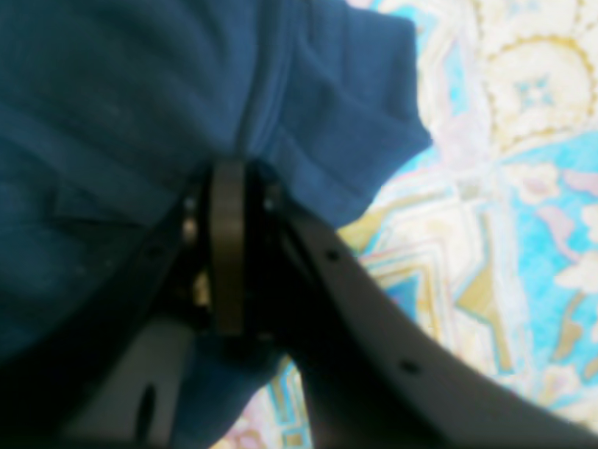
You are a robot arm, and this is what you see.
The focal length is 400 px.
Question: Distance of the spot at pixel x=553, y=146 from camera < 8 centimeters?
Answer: No.

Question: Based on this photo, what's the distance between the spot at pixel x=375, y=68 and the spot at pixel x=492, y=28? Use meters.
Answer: 0.040 meters.

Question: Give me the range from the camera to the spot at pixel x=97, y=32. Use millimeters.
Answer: 108 millimeters.

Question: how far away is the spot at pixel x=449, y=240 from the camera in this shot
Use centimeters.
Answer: 14.1 centimeters.

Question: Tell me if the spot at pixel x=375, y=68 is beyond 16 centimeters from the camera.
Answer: No.

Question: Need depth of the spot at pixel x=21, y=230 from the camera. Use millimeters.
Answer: 115 millimeters.

